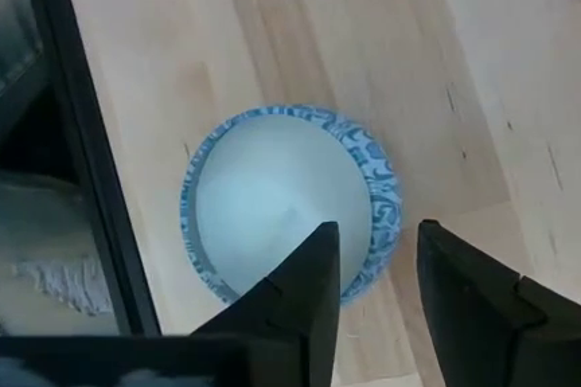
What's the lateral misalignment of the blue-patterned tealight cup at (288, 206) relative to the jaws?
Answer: My estimate is 2.7cm left.
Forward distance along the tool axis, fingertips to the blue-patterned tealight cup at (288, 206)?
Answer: The blue-patterned tealight cup at (288, 206) is 1.5cm ahead.
